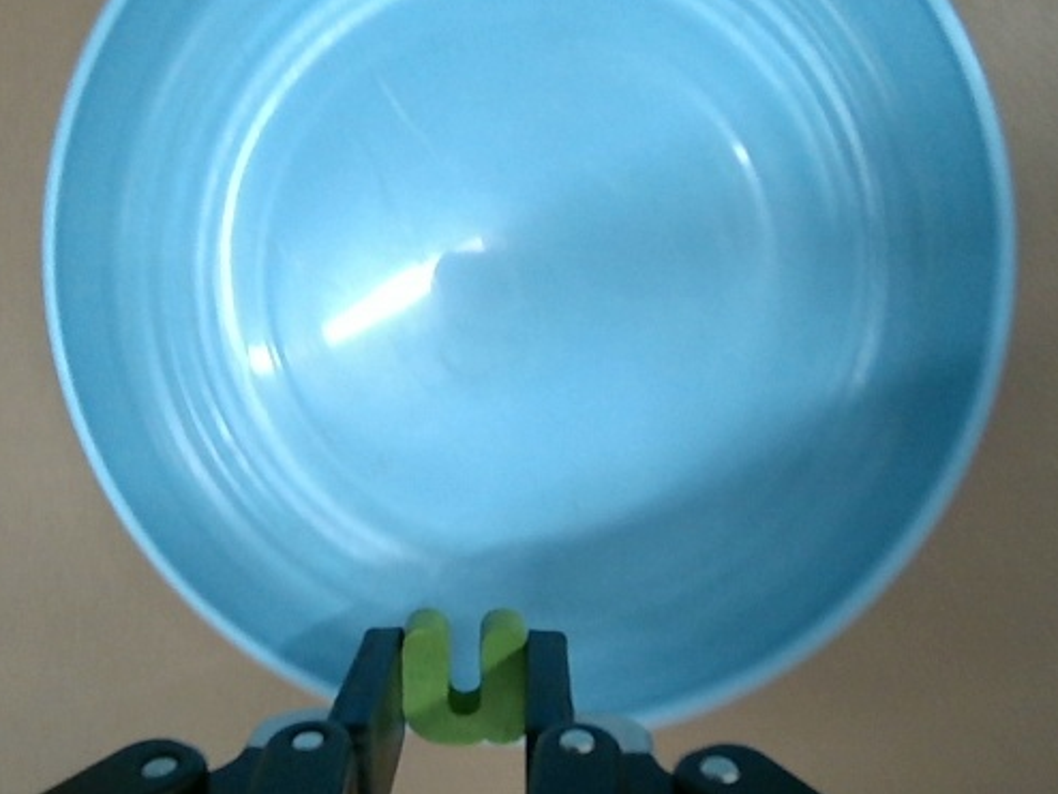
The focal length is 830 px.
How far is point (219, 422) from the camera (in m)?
0.196
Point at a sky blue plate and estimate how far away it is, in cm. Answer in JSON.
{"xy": [530, 283], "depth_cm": 19.1}
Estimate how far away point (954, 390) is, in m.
0.169
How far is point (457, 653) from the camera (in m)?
0.160
